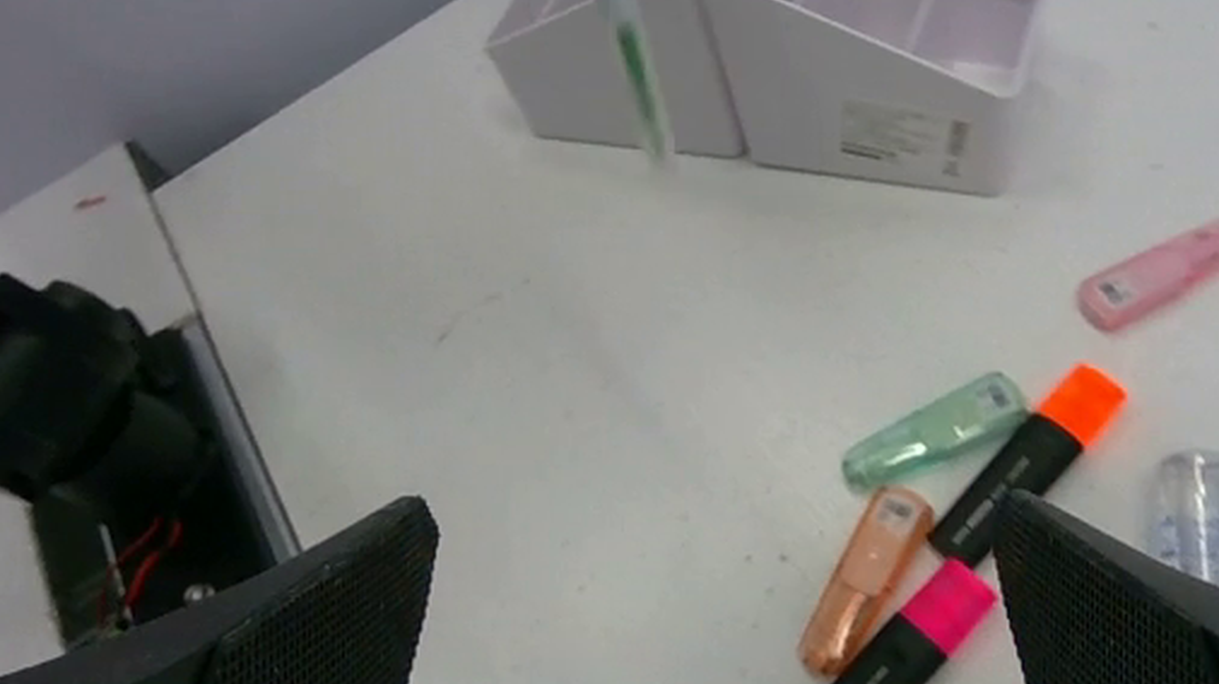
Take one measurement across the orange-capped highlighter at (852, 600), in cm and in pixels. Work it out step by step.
Real size ≈ 8.5 cm
Edges: (814, 673), (911, 492)
Size in pixels = √((911 − 814)² + (673 − 492)²) = 205 px
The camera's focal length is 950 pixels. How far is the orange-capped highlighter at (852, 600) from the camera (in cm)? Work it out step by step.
Depth = focal length × real size ÷ size in pixels = 950 × 8.5 ÷ 205 = 39.4 cm
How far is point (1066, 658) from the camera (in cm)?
12.2
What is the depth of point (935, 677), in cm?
37.6
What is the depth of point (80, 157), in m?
0.647
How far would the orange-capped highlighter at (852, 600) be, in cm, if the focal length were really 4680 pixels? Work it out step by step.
Depth = focal length × real size ÷ size in pixels = 4680 × 8.5 ÷ 205 = 194.0 cm
